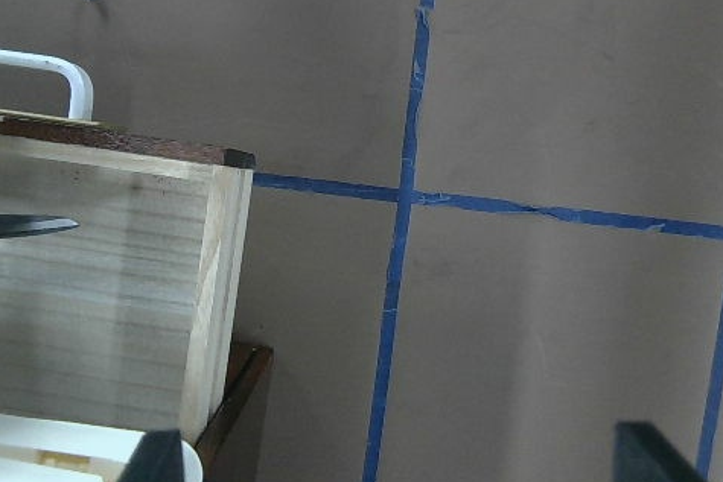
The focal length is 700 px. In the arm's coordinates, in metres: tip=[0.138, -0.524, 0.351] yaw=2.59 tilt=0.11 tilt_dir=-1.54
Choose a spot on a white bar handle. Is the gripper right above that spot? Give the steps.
White bar handle: pixel (82, 88)
Going straight down, the gripper lands at: (389, 266)
Offset right in the picture ≈ -0.156 m
Offset up in the picture ≈ 0.112 m
Picture right, in the arm's axes = (cos(yaw), sin(yaw)) = (cos(2.59), sin(2.59)) = (-0.852, 0.524)
Picture up, in the arm's axes = (-sin(yaw), cos(yaw)) = (-0.524, -0.852)
Move = offset right · picture right + offset up · picture up = -0.156 · (-0.852, 0.524) + 0.112 · (-0.524, -0.852) = (0.074, -0.177) m
Goal = tip + move = (0.138, -0.524) + (0.074, -0.177) = (0.212, -0.701) m
Length of the move = √(0.074² + (-0.177)²) = 0.192 m
Lined up (within 0.02 m)? 0.192 ≥ 0.02, so no
